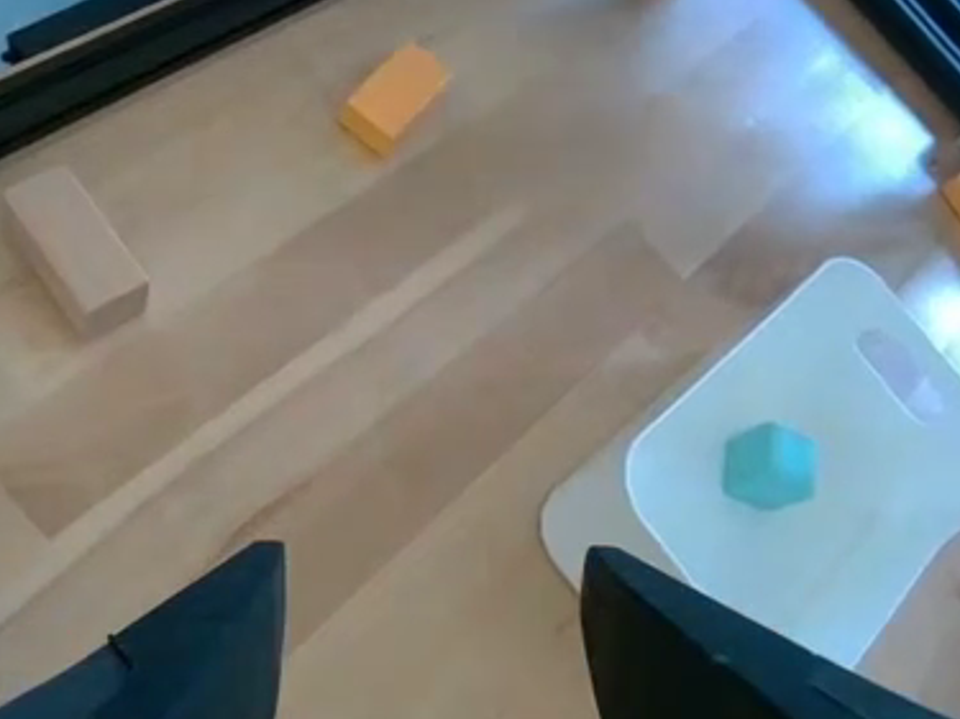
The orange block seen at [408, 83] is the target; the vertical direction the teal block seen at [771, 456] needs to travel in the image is up.
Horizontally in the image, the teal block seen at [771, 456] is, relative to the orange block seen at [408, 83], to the right.
